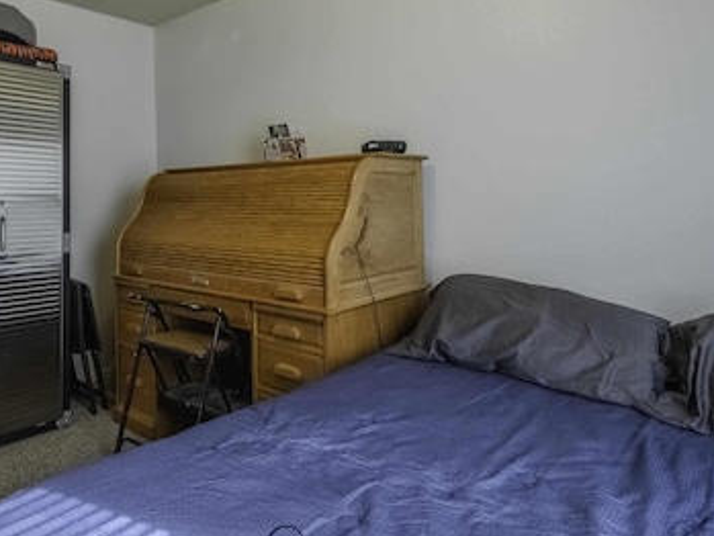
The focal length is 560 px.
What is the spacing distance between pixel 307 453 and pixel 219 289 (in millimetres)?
1180

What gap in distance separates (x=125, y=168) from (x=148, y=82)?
0.65 meters

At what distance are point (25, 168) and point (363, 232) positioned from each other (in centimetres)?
171

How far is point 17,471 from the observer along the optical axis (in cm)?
238

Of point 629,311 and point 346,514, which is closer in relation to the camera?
point 346,514

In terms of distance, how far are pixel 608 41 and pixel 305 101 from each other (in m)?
1.43

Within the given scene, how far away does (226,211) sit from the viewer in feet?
8.53

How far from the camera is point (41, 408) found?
9.05 feet

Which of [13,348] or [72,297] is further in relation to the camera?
[72,297]

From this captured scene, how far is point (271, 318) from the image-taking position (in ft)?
7.63

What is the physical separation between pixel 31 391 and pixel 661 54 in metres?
3.09

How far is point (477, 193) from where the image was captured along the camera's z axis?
2.58 m

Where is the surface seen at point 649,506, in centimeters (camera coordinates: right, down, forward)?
(55, 46, 134)

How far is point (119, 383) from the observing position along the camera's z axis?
9.54 feet

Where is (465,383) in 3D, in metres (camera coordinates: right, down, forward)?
(0.32, 0.36, 2.01)

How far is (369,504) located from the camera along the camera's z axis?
123 centimetres

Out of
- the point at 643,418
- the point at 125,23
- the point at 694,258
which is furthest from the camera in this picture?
the point at 125,23

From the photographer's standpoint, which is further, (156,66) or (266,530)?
(156,66)

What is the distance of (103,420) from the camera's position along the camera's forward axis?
300cm

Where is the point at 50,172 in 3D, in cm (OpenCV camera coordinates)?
(-159, -49, 263)

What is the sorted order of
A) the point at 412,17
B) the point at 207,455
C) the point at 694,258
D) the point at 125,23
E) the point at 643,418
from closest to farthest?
1. the point at 207,455
2. the point at 643,418
3. the point at 694,258
4. the point at 412,17
5. the point at 125,23

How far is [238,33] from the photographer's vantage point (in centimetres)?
323

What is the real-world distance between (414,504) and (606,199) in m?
1.53
